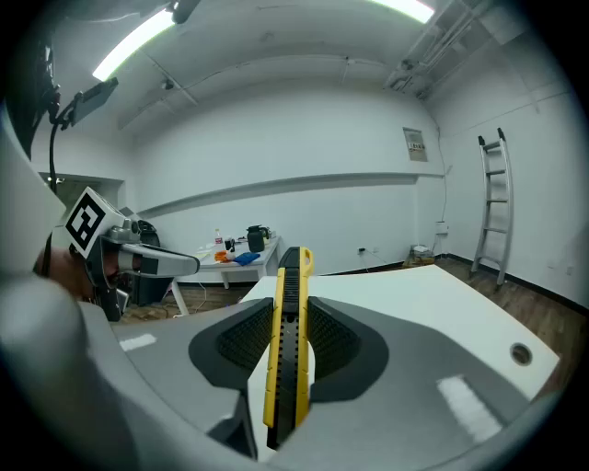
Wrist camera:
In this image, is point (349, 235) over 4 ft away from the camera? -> Yes.
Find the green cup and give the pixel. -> No green cup in this image.
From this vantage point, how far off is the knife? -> 0.3 ft.
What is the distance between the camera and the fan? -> Not in this picture.
